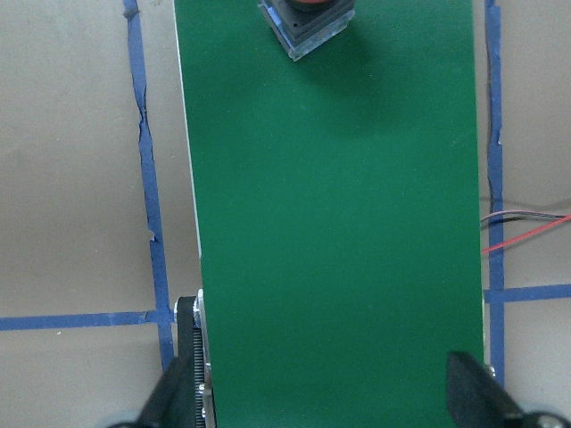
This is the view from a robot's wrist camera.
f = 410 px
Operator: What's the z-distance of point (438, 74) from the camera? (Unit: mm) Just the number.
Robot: 207
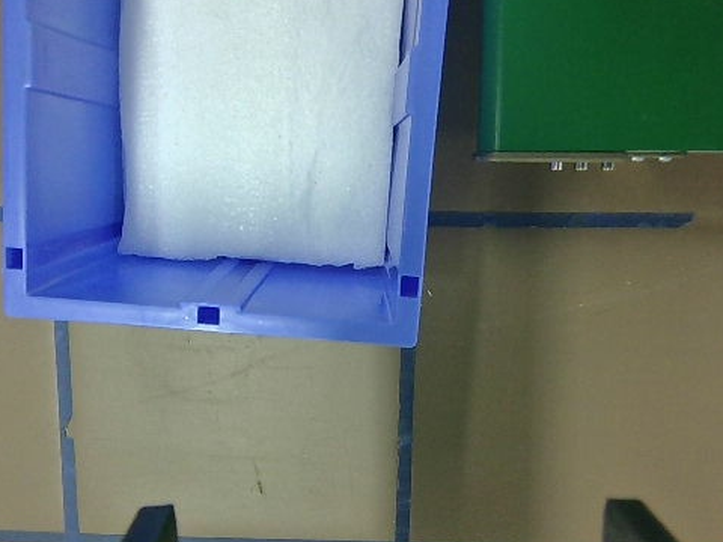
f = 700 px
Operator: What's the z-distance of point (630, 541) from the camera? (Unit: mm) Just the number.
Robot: 135
